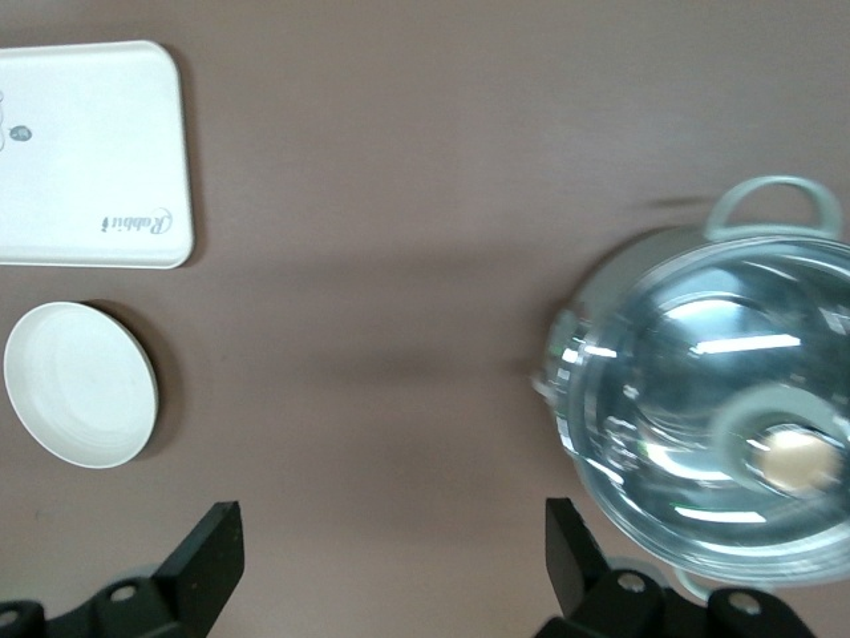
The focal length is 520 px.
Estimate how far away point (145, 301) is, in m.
0.566
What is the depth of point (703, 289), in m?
0.407
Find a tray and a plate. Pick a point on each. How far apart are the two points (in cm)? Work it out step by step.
Tray: at (86, 152), depth ≈ 53.9 cm
Plate: at (80, 386), depth ≈ 60.8 cm
Offset in the image plane ≈ 26.2 cm
Depth offset = 60.8 − 53.9 = 6.9 cm
Straight-line distance = √(offset in the image plane² + depth offset²) = √(26.2² + 6.9²) = 27.1 cm
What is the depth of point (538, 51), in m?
0.434
